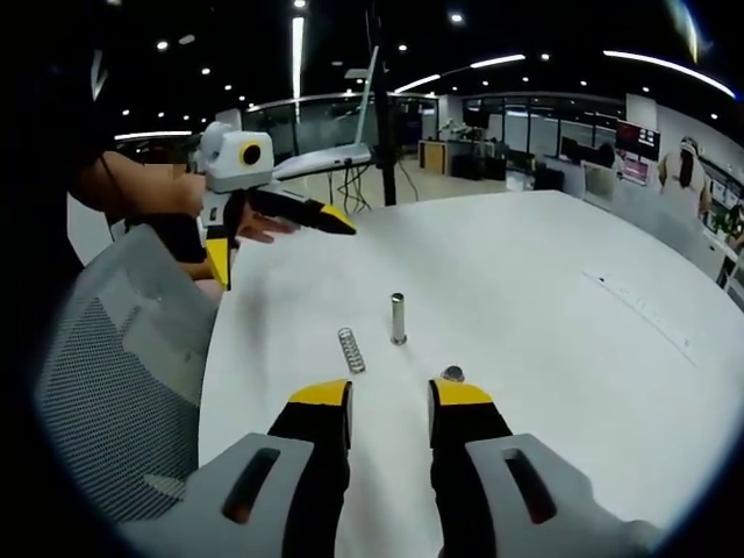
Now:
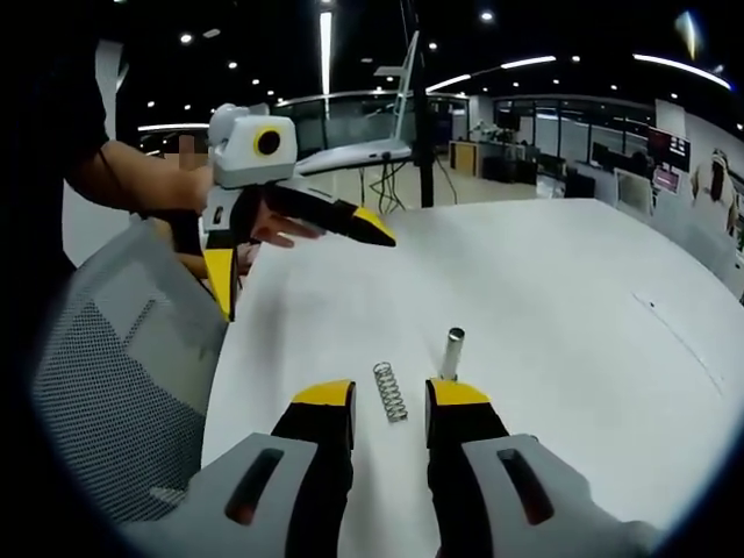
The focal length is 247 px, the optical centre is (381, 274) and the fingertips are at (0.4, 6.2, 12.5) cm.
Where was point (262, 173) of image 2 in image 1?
[246, 180]
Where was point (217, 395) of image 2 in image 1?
[209, 385]
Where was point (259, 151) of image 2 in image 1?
[244, 162]
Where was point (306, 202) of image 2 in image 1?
[282, 203]
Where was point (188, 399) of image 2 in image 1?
[183, 390]
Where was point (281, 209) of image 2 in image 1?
[262, 210]
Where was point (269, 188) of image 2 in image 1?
[251, 192]
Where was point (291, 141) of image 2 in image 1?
[269, 152]
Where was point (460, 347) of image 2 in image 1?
[403, 307]
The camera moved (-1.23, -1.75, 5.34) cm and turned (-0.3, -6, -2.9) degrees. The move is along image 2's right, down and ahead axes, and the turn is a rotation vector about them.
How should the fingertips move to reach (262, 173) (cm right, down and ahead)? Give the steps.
Match in image 1: (246, 180)
Lens distortion: too large to triangulate
Depth by eye ≈ 17.3 cm
Right of the camera ≈ -9.8 cm
Down from the camera ≈ -8.3 cm
From the fingertips = (right, down, depth) − fingertips = (-9.8, -8.3, 17.3) − (0.4, 6.2, 12.5) = (-10.2, -14.5, 4.8) cm
Would closing now pinch that exact spot? no
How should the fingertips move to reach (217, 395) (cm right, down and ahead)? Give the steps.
Match in image 1: (209, 385)
Lens distortion: too large to triangulate
Depth by eye ≈ 17.6 cm
Right of the camera ≈ -15.7 cm
Down from the camera ≈ 11.6 cm
From the fingertips = (right, down, depth) − fingertips = (-15.7, 11.6, 17.6) − (0.4, 6.2, 12.5) = (-16.1, 5.4, 5.1) cm
Would closing now pinch that exact spot? no
